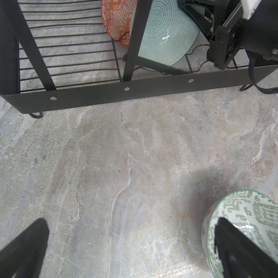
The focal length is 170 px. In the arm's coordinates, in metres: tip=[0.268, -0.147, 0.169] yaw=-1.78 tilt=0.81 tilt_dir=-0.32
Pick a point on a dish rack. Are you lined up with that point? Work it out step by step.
Dish rack: at (129, 92)
Going straight down, the gripper lands at: (117, 206)
Error right in the picture ~ 0.012 m
Error up in the picture ~ 0.145 m
Picture right, in the arm's axes = (cos(yaw), sin(yaw)) = (cos(-1.78), sin(-1.78)) = (-0.208, -0.978)
Picture up, in the arm's axes = (-sin(yaw), cos(yaw)) = (0.978, -0.208)
Move = error right * picture right + error up * picture up = 0.012 * (-0.208, -0.978) + 0.145 * (0.978, -0.208) = (0.139, -0.042) m
Target = tip + move = (0.268, -0.147) + (0.139, -0.042) = (0.407, -0.189) m
Length of the move = sqrt(0.139**2 + (-0.042)**2) = 0.145 m
Lined up (within 0.02 m)? 0.145 >= 0.02, so no
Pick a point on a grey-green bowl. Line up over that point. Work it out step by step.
Grey-green bowl: at (262, 226)
Going straight down, the gripper lands at: (117, 206)
Error right in the picture ~ 0.200 m
Error up in the picture ~ -0.026 m
Picture right, in the arm's axes = (cos(yaw), sin(yaw)) = (cos(-1.78), sin(-1.78)) = (-0.208, -0.978)
Picture up, in the arm's axes = (-sin(yaw), cos(yaw)) = (0.978, -0.208)
Move = error right * picture right + error up * picture up = 0.200 * (-0.208, -0.978) + (-0.026) * (0.978, -0.208) = (-0.067, -0.190) m
Target = tip + move = (0.268, -0.147) + (-0.067, -0.190) = (0.201, -0.337) m
Length of the move = sqrt((-0.067)**2 + (-0.190)**2) = 0.201 m
Lined up already (within 0.02 m)? 0.201 >= 0.02, so no
